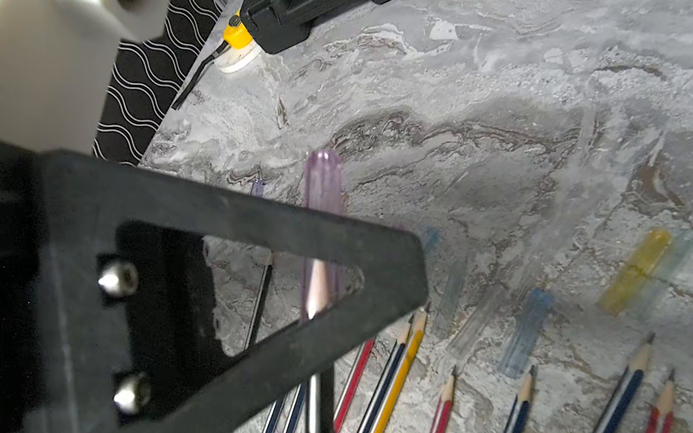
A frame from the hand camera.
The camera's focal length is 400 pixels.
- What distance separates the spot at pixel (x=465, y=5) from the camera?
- Around 0.386 m.
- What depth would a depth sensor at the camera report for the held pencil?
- Depth: 0.091 m.
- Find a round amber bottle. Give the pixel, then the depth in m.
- I'd need a view that shows the round amber bottle, and this one doesn't.
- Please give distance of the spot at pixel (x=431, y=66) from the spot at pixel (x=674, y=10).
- ~0.165 m
